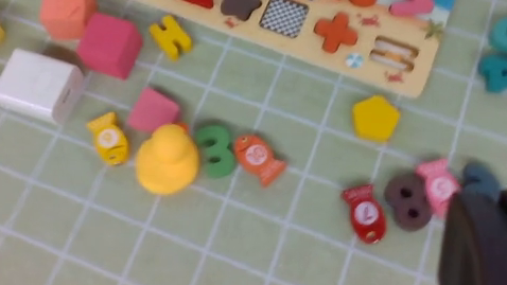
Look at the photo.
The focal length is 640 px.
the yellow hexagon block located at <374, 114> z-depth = 50.3 centimetres
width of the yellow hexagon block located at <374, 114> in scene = 3.5 centimetres
